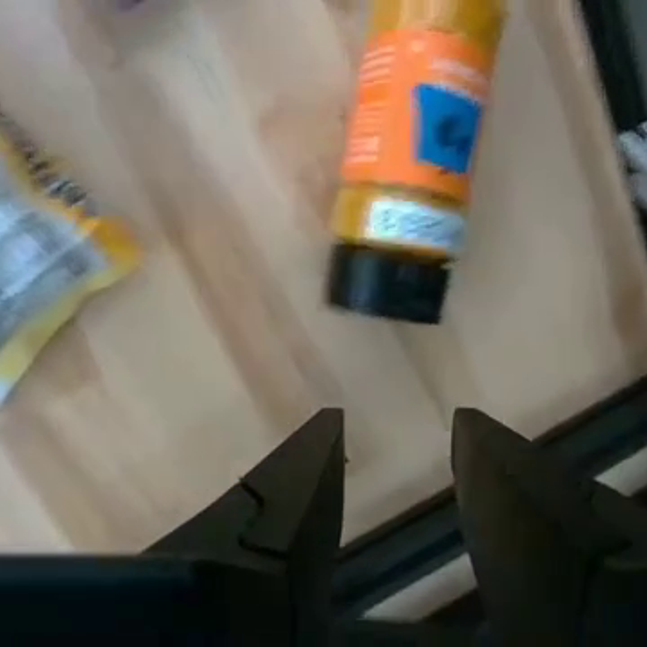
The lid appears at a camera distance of 0.19 metres.
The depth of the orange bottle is 0.18 metres.
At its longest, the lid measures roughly 0.04 metres.
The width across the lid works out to 0.02 metres.
